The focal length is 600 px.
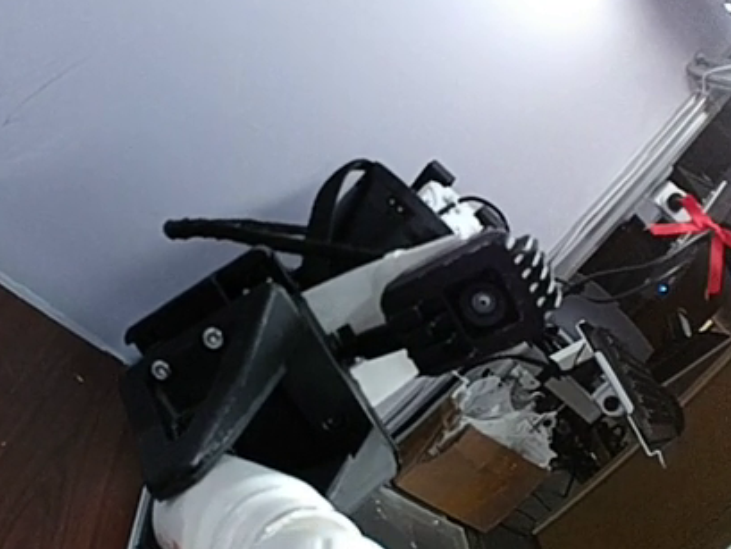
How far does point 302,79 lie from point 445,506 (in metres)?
0.67

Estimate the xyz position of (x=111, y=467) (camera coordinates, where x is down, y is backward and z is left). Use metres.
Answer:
(0.193, -0.539, 0.249)

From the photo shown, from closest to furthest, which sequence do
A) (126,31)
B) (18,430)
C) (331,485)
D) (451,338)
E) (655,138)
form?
(331,485) < (451,338) < (18,430) < (126,31) < (655,138)

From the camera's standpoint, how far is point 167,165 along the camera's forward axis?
25.67 inches

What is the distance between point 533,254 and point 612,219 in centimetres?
60.0

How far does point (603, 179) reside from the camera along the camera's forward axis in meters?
0.72

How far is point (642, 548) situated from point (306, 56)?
274.8 centimetres

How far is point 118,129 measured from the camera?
0.63 metres

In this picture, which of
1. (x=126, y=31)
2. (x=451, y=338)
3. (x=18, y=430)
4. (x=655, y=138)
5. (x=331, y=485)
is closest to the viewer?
(x=331, y=485)

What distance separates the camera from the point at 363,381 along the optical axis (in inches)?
8.87

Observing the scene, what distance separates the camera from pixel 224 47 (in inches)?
23.88

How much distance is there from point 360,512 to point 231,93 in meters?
0.55

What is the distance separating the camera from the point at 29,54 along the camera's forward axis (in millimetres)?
575

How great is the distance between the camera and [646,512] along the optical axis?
8.471 ft

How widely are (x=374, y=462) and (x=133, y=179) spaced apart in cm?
56.1

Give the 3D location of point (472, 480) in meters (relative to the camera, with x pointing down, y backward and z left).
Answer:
(0.314, -0.883, -0.169)

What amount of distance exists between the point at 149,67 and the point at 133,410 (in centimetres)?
53.8

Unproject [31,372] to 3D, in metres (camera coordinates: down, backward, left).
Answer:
(0.102, -0.552, 0.346)

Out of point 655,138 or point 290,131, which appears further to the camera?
point 655,138

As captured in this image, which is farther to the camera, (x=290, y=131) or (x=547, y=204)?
(x=547, y=204)

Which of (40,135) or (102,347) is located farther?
(102,347)

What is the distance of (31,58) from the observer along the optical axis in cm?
57.6

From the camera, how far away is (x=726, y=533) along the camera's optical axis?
7.161 ft
